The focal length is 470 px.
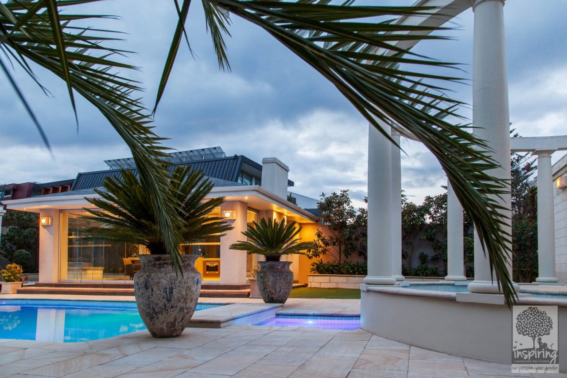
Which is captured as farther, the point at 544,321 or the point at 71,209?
the point at 71,209

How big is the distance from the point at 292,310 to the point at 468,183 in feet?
26.3

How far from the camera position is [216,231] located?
22.6 ft

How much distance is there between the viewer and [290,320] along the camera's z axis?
9258mm

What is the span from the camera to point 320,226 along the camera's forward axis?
64.1 ft

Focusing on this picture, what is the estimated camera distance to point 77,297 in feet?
45.3

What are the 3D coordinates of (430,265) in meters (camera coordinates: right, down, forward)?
(5.31, 2.75, 16.98)

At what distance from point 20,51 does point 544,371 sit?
4606mm

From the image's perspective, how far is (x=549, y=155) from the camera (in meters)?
11.7

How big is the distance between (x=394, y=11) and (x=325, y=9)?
21 cm

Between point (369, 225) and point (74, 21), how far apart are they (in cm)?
469

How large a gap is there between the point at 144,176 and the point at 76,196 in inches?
500

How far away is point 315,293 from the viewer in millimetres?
14562

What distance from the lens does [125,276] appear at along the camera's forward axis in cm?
1602

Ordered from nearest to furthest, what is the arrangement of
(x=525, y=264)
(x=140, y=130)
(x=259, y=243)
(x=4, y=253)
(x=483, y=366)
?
(x=140, y=130), (x=483, y=366), (x=259, y=243), (x=525, y=264), (x=4, y=253)

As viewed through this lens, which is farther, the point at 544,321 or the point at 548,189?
the point at 548,189

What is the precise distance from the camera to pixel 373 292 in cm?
641

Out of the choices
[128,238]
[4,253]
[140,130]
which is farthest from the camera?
[4,253]

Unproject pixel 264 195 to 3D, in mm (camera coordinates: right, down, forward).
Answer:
(-567, 207, 14195)

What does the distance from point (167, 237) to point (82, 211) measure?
13.7 m

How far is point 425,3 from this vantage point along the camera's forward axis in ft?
20.3

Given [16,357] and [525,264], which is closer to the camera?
[16,357]

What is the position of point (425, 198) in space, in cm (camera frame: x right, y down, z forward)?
(524, 35, 1736)
